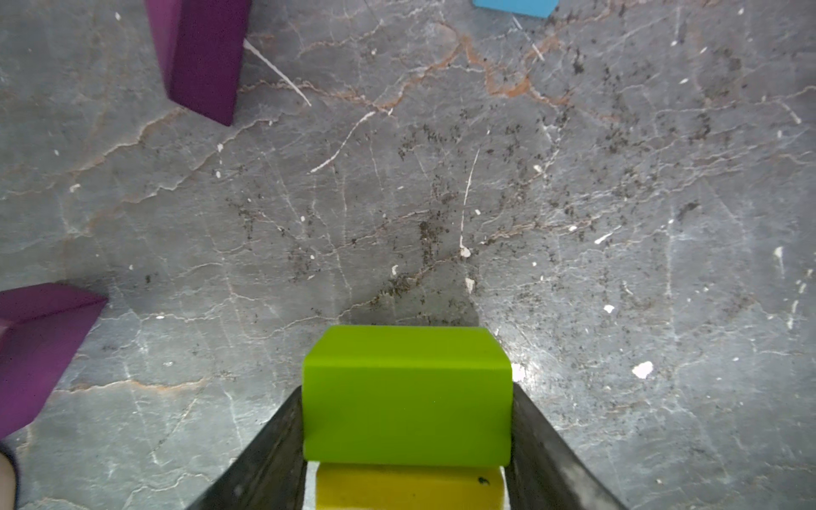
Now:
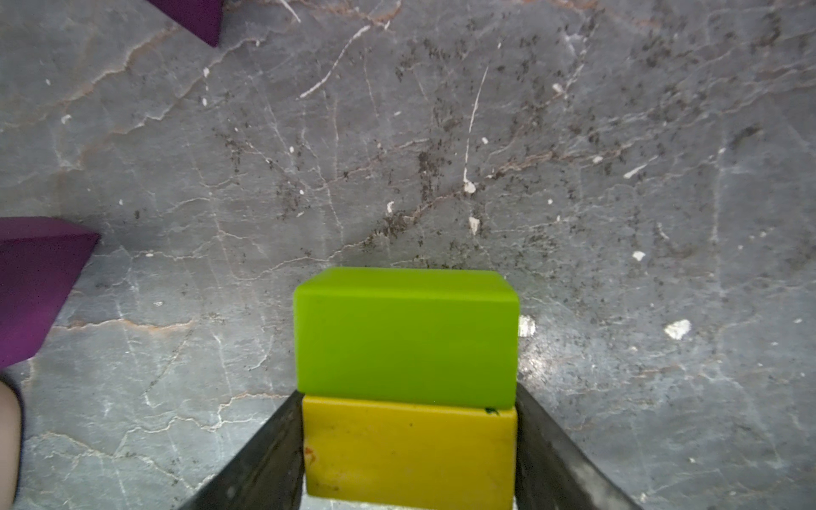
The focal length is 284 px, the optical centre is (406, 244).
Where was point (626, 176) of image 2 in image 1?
[596, 242]
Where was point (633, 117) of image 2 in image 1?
[600, 194]
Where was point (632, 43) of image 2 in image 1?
[597, 134]
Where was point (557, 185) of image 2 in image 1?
[540, 250]
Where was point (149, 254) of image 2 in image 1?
[160, 316]
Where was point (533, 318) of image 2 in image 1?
[523, 365]
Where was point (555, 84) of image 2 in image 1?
[536, 166]
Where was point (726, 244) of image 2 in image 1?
[678, 298]
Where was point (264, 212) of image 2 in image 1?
[276, 275]
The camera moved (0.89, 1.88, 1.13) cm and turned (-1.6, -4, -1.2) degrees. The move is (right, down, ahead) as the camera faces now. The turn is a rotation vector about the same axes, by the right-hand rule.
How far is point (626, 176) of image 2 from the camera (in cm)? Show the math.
In image 1: (596, 242)
Lens distortion: small
Corrected for the turn = (596, 242) rotated by (1.6, 4, 1.2) degrees = (626, 238)
Shift in y = 238 - 176 = 62 px
Pixels from centre = 238 - 244 = -6 px
Depth = (focal length × move down - pixels from centre × move ahead) / shift = (284 × 1.88 - (-6) × 1.13) / 62 = (533.92 - (-6.78)) / 62 = 540.7 / 62 = 8.7 cm
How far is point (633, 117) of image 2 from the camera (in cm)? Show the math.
In image 1: (600, 194)
Lens distortion: small
Corrected for the turn = (600, 194) rotated by (1.6, 4, 1.2) degrees = (633, 187)
Shift in y = 187 - 117 = 70 px
Pixels from centre = 187 - 244 = -57 px
Depth = (focal length × move down - pixels from centre × move ahead) / shift = (284 × 1.88 - (-57) × 1.13) / 70 = (533.92 - (-64.41)) / 70 = 598.33 / 70 = 8.5 cm
